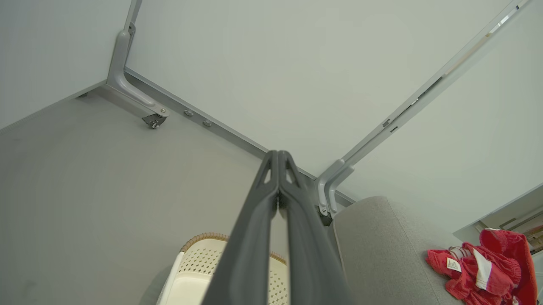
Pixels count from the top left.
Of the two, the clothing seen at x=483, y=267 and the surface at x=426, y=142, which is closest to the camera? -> clothing seen at x=483, y=267
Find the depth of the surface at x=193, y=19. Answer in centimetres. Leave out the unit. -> 65.2
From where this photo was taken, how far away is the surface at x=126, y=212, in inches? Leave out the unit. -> 19.8
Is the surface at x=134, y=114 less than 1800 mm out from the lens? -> yep
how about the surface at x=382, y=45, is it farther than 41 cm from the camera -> yep
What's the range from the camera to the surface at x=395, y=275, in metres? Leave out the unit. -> 0.512
